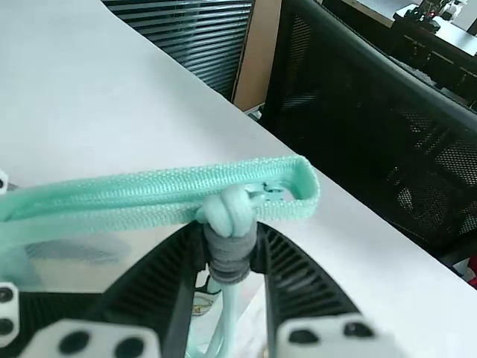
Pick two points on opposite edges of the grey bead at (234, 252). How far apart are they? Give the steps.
Actual span: about 1.5 cm
Opposite edges: (209, 254), (252, 252)
Span in the image = sqrt((252 - 209)^2 + (254 - 252)^2) = 43 px
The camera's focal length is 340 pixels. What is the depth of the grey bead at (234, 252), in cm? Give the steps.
Depth = focal length * actual span / span in the image = 340 * 1.5 / 43 = 11.9 cm
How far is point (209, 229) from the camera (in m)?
0.124
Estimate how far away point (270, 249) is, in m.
0.116
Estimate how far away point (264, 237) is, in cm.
12.2
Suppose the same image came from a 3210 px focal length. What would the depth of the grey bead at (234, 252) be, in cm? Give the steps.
Depth = focal length * actual span / span in the image = 3210 * 1.5 / 43 = 112.0 cm
